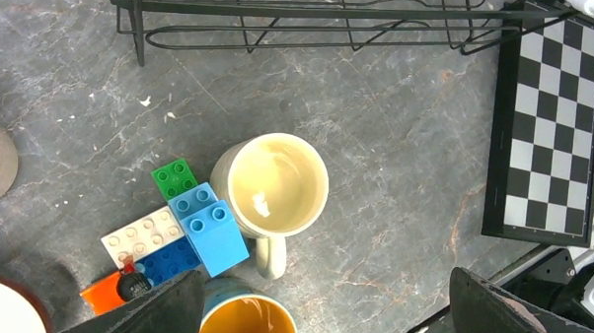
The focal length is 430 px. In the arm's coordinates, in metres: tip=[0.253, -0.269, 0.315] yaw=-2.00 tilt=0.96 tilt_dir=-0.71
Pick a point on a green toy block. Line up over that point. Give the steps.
Green toy block: pixel (174, 178)
Going straight down, the gripper lands at: (238, 256)
Offset right in the image ≈ -0.042 m
Offset up in the image ≈ 0.067 m
Image right, in the arm's axes = (cos(yaw), sin(yaw)) = (cos(-2.00), sin(-2.00)) = (-0.416, -0.909)
Image up, in the arm's axes = (-sin(yaw), cos(yaw)) = (0.909, -0.416)
Move = offset right * image right + offset up * image up = -0.042 * (-0.416, -0.909) + 0.067 * (0.909, -0.416) = (0.078, 0.010) m
New position = tip + move = (0.253, -0.269) + (0.078, 0.010) = (0.331, -0.259) m
Length of the move = sqrt(0.078^2 + 0.010^2) = 0.079 m
Already lined up (within 0.02 m)? 0.079 >= 0.02, so no
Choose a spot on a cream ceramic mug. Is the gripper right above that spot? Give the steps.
Cream ceramic mug: pixel (269, 178)
Going straight down, the gripper lands at: (238, 256)
Offset right in the image ≈ 0.054 m
Offset up in the image ≈ 0.075 m
Image right, in the arm's axes = (cos(yaw), sin(yaw)) = (cos(-2.00), sin(-2.00)) = (-0.416, -0.909)
Image up, in the arm's axes = (-sin(yaw), cos(yaw)) = (0.909, -0.416)
Move = offset right * image right + offset up * image up = 0.054 * (-0.416, -0.909) + 0.075 * (0.909, -0.416) = (0.046, -0.080) m
New position = tip + move = (0.253, -0.269) + (0.046, -0.080) = (0.299, -0.349) m
Length of the move = sqrt(0.046^2 + (-0.080)^2) = 0.092 m
Lined up (within 0.02 m)? 0.092 >= 0.02, so no
